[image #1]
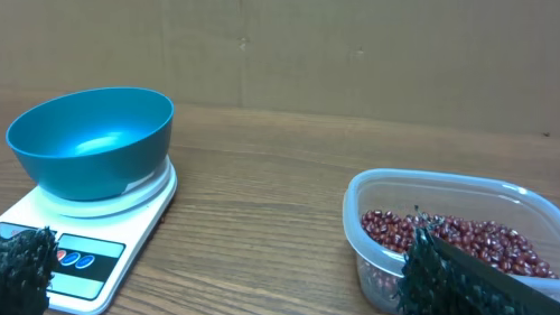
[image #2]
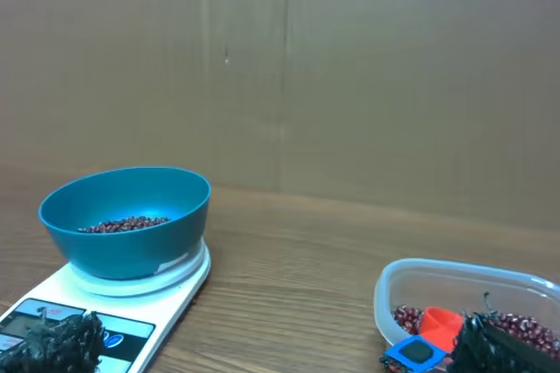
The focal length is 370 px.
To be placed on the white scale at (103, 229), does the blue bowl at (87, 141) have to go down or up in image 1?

Down.

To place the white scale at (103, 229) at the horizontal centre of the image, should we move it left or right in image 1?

Right.

